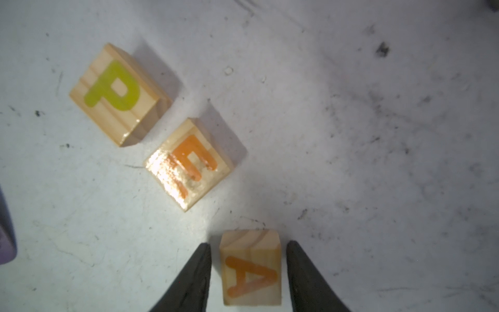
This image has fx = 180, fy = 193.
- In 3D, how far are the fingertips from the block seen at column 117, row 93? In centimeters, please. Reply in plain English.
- I estimate 9.5 cm.
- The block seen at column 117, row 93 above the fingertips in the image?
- Yes.
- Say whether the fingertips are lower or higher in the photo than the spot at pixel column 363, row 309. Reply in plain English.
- In the photo, the fingertips appear higher than the spot at pixel column 363, row 309.
